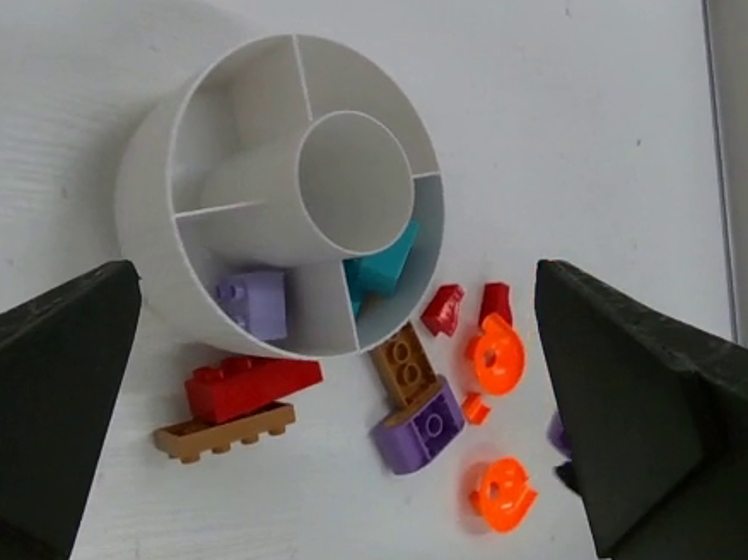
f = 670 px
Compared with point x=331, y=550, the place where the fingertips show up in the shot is higher.
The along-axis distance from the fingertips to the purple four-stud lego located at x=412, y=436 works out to 0.06m.
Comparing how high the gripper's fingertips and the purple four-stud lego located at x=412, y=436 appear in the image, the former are higher.
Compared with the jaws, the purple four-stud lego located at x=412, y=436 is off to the right.
